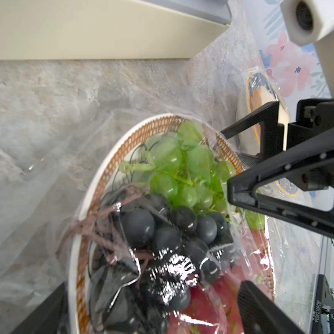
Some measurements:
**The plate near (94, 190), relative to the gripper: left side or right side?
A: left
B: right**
A

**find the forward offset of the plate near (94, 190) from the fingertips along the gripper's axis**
0.018 metres

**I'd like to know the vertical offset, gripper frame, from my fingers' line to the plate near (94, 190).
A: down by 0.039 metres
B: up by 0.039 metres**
B

